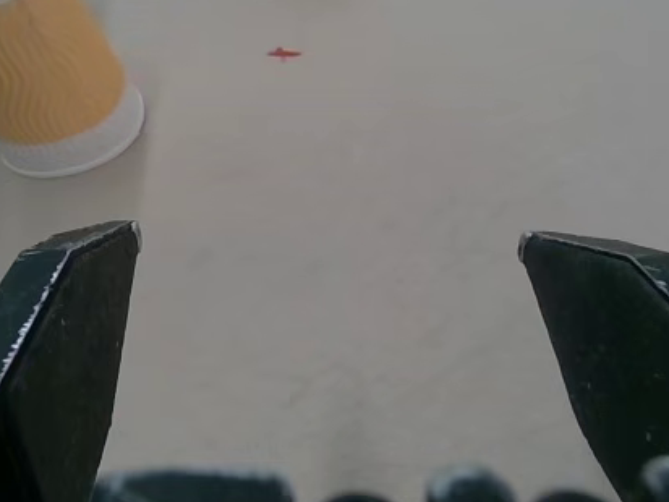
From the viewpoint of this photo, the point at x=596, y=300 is 3.4 in away.
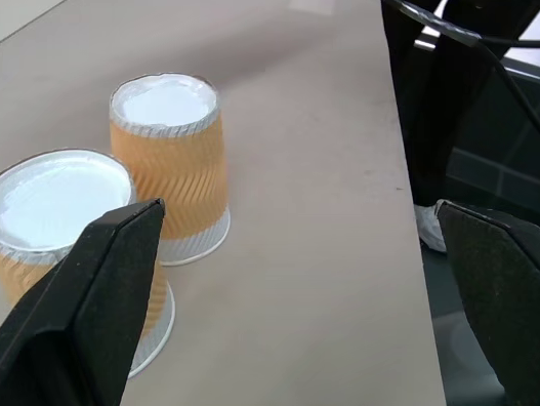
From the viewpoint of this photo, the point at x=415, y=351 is 7.9 in away.
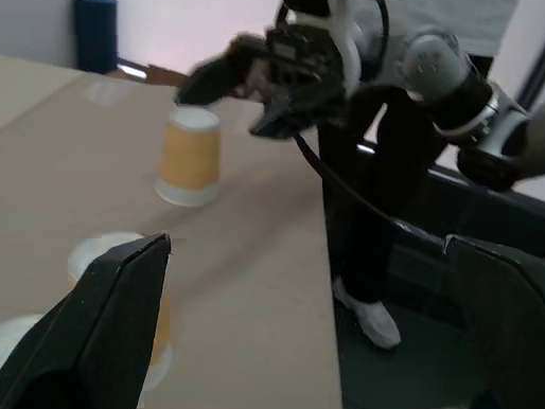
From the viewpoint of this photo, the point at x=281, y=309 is 13.1 in away.
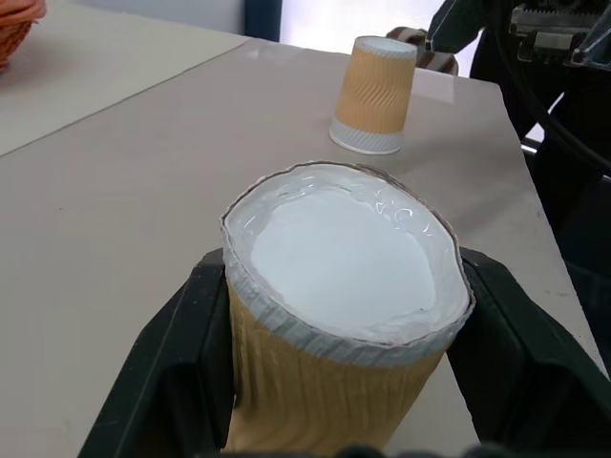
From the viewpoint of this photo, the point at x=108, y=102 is 14.1 in away.
